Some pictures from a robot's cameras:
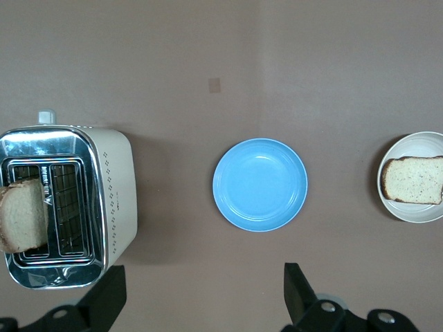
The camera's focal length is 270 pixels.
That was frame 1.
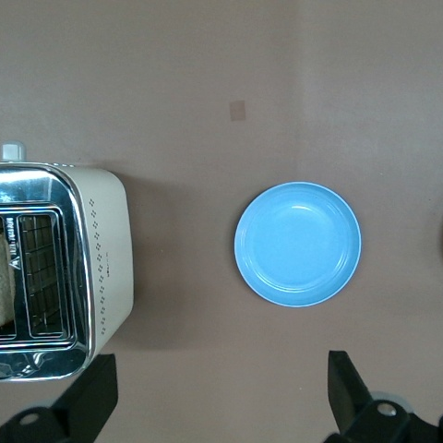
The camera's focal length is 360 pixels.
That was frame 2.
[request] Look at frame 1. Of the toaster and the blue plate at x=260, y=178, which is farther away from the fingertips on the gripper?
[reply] The blue plate
